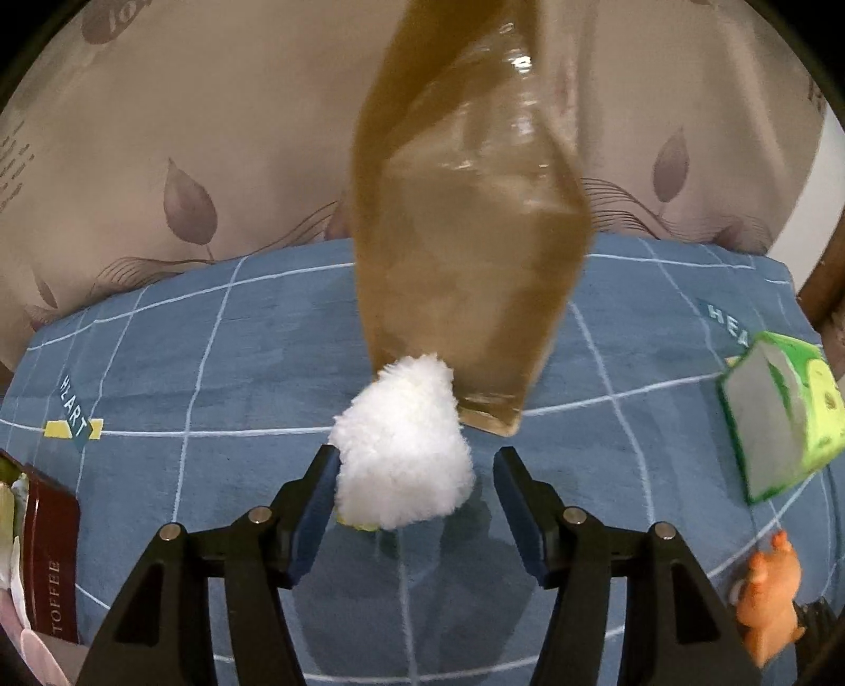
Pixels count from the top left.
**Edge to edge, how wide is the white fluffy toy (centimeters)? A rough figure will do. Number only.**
5

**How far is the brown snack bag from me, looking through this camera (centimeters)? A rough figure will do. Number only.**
7

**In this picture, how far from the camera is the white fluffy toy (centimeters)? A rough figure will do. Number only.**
11

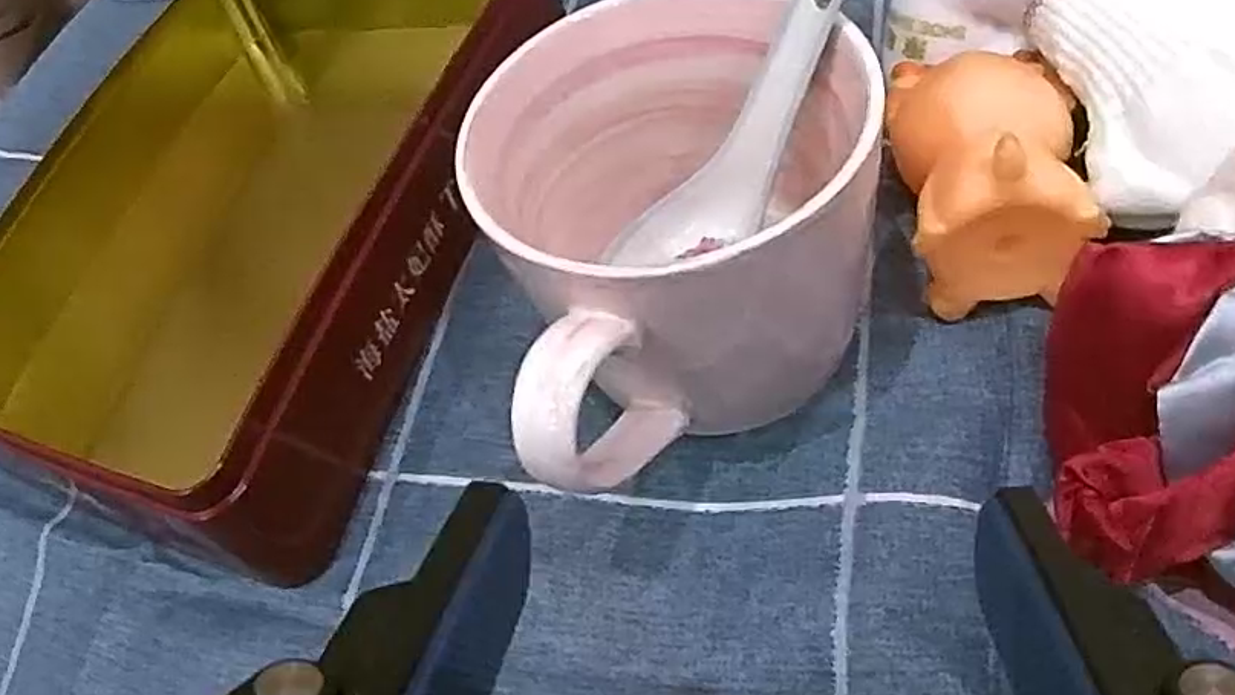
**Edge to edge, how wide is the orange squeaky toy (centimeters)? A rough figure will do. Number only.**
4

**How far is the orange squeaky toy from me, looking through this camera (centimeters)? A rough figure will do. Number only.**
22

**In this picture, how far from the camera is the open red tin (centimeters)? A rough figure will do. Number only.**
33

